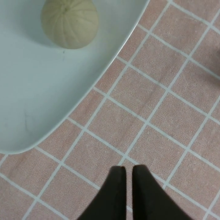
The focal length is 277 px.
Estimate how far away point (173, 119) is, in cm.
28.3
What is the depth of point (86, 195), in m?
0.27
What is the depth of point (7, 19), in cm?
28.3
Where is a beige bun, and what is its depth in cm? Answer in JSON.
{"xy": [70, 22], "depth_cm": 23.7}
